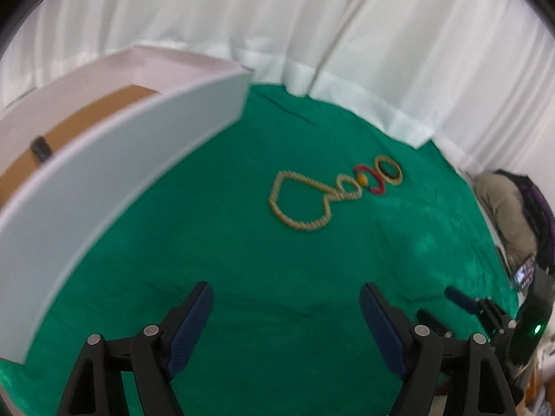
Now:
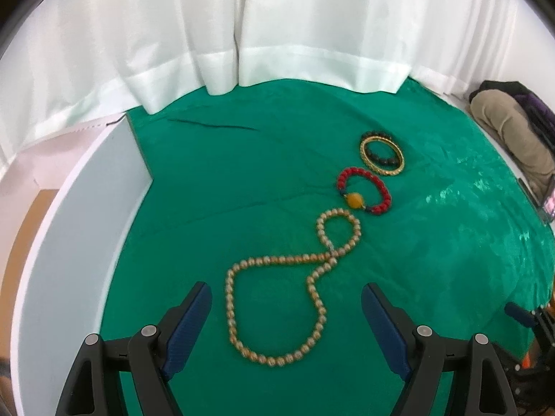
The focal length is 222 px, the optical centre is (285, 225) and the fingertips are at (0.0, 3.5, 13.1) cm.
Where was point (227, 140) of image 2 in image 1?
[294, 122]
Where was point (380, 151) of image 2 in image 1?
[387, 168]
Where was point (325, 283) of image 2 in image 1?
[334, 204]
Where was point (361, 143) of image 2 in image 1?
[376, 159]
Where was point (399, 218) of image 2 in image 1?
[387, 202]
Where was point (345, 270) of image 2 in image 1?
[347, 205]
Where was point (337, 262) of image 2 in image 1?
[344, 199]
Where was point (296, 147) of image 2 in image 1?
[336, 144]
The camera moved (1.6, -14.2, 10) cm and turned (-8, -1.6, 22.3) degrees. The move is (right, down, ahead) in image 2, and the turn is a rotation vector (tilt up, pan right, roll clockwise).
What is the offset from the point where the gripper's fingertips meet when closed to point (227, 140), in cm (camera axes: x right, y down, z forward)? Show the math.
Match in image 1: (294, 122)
Lens distortion: too large to triangulate
Depth ≈ 28.7 cm
Right of the camera ≈ -8.1 cm
Down from the camera ≈ -12.0 cm
From the fingertips = (right, down, depth) − fingertips = (-8.1, -12.0, 28.7) − (0.0, 3.5, 13.1) = (-8.1, -15.5, 15.6) cm
Between the fingers? no
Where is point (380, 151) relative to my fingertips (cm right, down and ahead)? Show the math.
Match in image 1: (387, 168)
Lens distortion: too large to triangulate
Depth ≈ 29.2 cm
Right of the camera ≈ 14.0 cm
Down from the camera ≈ -10.9 cm
From the fingertips = (right, down, depth) − fingertips = (14.0, -10.9, 29.2) − (0.0, 3.5, 13.1) = (14.0, -14.4, 16.1) cm
Between the fingers? no
